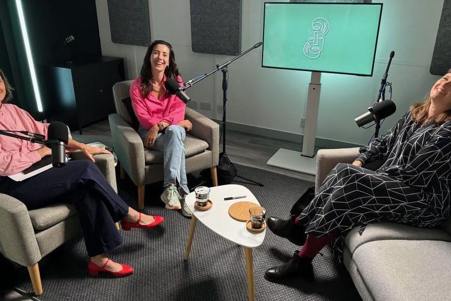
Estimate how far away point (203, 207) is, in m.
1.82
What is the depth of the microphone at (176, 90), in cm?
219.5
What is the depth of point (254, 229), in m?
1.66
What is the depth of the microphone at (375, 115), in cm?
204.1
